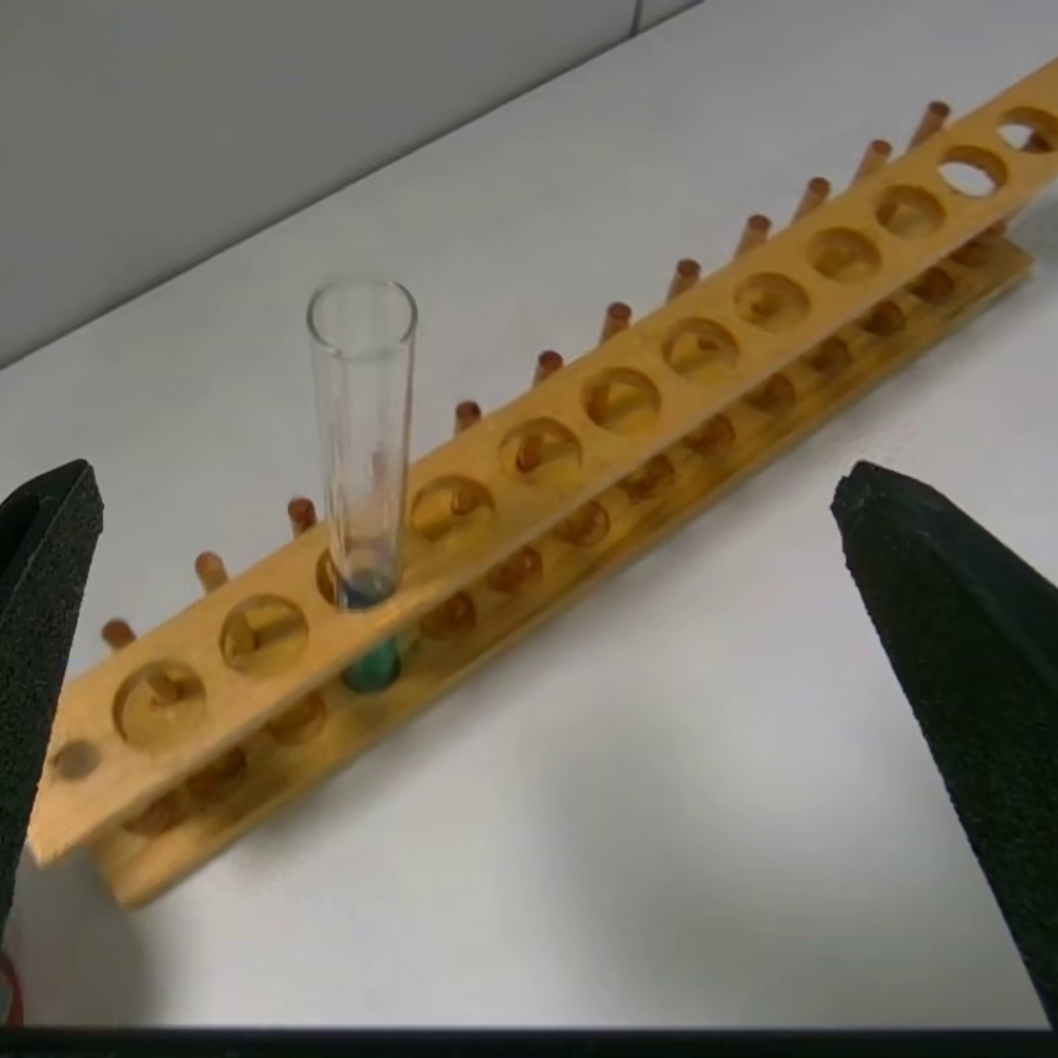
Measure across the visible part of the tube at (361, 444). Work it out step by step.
Actual size ≈ 1.6 cm
Edge pixels: (322, 444), (409, 444)
Size in pixels = 409 − 322 = 87 px
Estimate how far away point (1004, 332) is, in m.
0.370
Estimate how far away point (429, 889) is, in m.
0.285
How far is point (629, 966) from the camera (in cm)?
27.3
